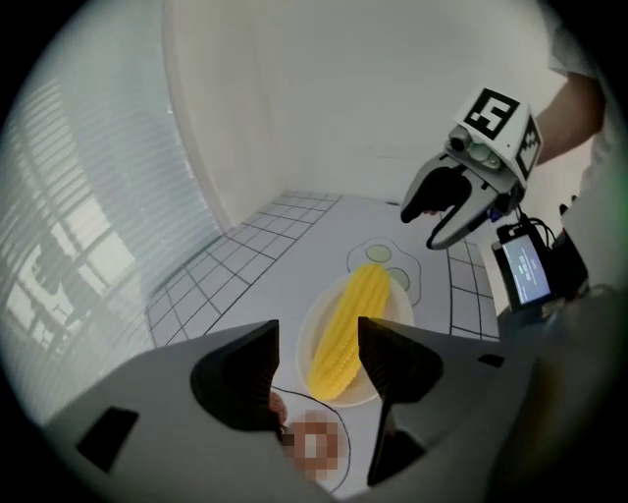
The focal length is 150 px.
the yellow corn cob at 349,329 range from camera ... 125 millimetres
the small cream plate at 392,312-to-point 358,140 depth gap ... 175 millimetres
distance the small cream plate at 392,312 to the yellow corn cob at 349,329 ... 73 millimetres
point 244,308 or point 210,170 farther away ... point 210,170
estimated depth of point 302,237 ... 320 millimetres
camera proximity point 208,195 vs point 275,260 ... point 275,260
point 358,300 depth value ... 139 millimetres
